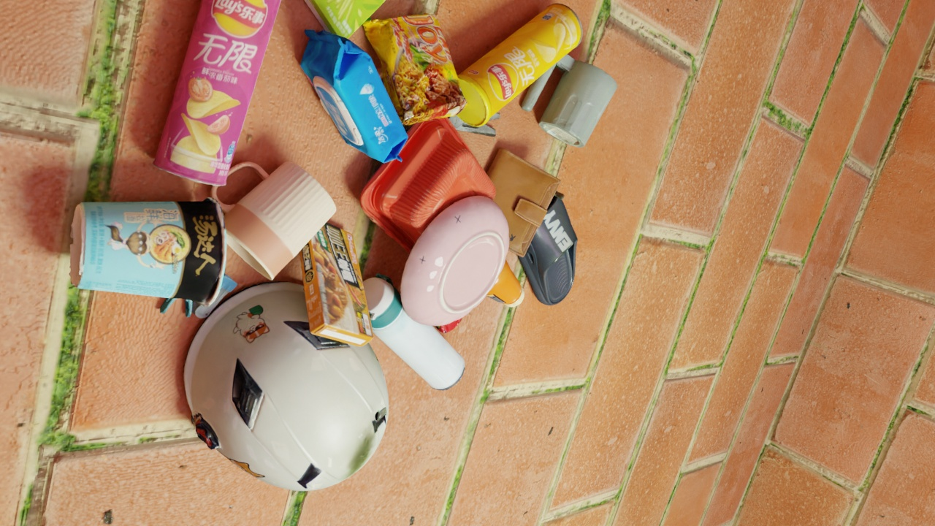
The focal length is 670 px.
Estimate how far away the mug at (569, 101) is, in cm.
100.4
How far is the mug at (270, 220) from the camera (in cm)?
72.9
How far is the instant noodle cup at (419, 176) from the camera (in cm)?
87.8
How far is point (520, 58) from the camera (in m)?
0.860
